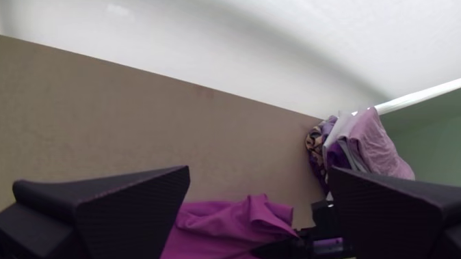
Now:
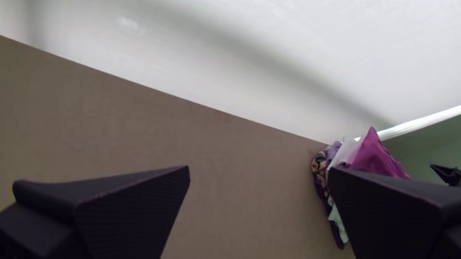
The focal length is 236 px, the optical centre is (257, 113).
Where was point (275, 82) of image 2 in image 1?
[265, 55]
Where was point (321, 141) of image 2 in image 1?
[315, 115]
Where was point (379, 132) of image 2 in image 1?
[376, 107]
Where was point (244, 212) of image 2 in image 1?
[236, 195]
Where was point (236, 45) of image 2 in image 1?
[220, 16]
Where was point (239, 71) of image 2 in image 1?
[224, 44]
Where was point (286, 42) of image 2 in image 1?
[274, 10]
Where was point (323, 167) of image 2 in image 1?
[319, 144]
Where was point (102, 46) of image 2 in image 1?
[79, 28]
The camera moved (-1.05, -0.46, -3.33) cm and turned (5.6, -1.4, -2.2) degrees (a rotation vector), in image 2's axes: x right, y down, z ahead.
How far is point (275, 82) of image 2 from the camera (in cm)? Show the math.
Match in image 1: (265, 55)
Lens distortion: small
Without the rotation = (265, 55) rotated by (-5.6, 1.4, 2.2) degrees = (272, 79)
Disparity in x = 272 - 275 = -3 px, too small to triangulate
Depth by eye: about 57.2 cm
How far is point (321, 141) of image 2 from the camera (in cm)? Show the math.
Match in image 1: (315, 115)
Lens distortion: small
Without the rotation = (315, 115) rotated by (-5.6, 1.4, 2.2) degrees = (321, 141)
Disparity in x = 321 - 321 = 0 px, too small to triangulate
Depth by eye: about 74.0 cm
